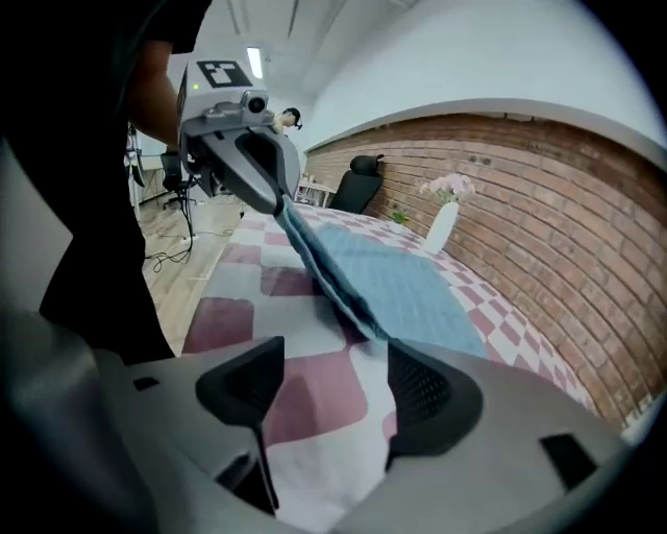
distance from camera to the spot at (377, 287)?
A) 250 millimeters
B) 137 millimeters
A)
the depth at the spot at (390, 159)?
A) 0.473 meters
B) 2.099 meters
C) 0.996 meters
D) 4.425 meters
C)
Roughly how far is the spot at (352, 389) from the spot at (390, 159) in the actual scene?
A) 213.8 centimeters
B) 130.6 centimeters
B)
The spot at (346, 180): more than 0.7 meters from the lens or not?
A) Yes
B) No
A)
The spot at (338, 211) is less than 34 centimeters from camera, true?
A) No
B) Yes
A)
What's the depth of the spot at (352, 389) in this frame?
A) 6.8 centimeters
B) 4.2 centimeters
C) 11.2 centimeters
C)
